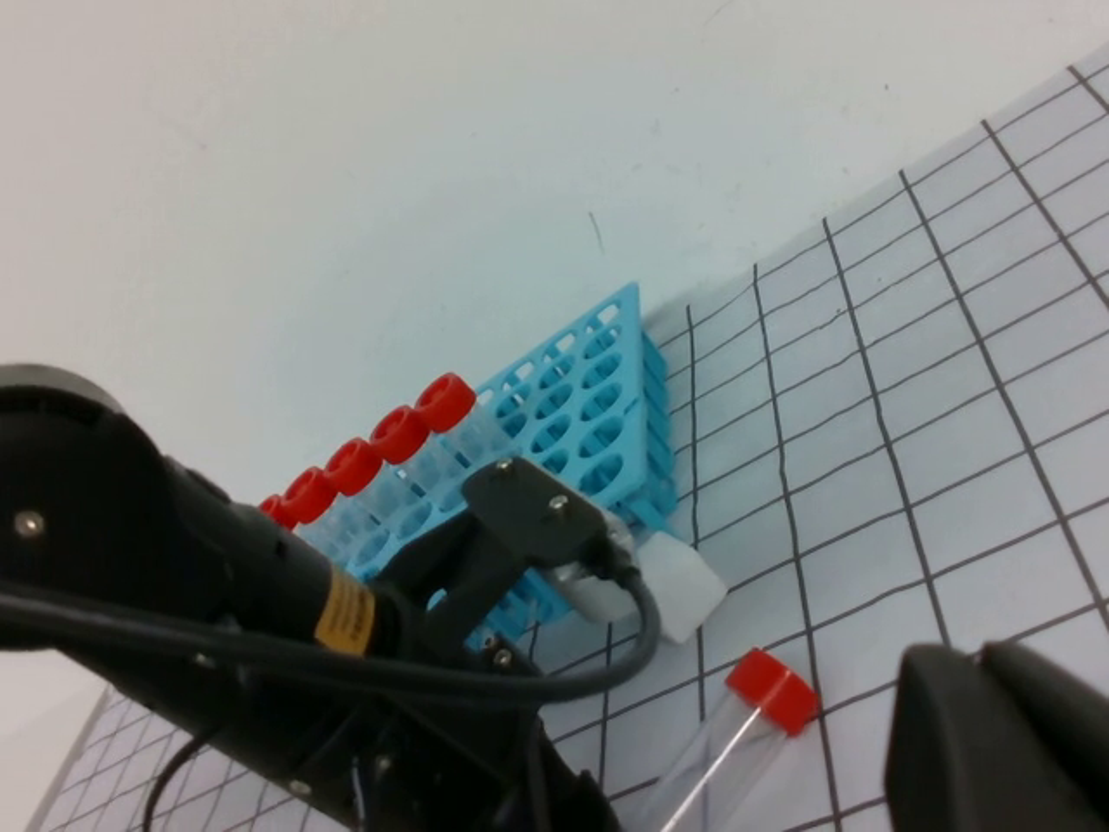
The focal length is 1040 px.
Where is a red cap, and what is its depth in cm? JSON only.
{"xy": [765, 683], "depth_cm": 34.3}
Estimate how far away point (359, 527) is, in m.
0.526
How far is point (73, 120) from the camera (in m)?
0.568
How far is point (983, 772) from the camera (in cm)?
8.5
